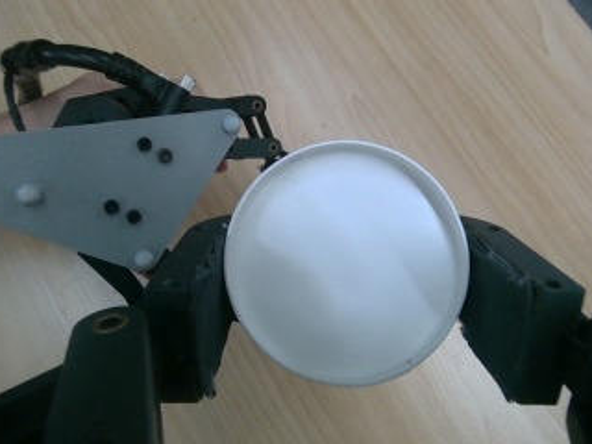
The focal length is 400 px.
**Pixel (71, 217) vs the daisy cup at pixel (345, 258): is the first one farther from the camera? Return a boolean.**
True

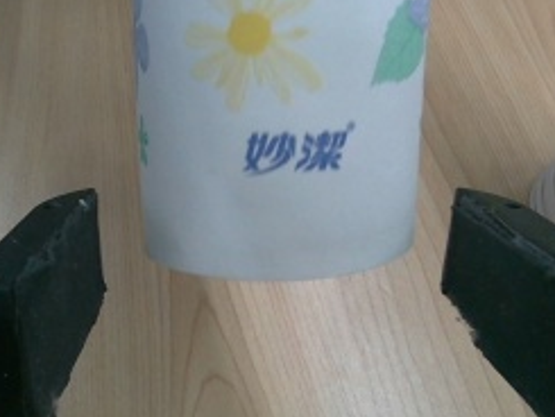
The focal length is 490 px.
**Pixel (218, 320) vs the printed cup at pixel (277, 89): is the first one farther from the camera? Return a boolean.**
True

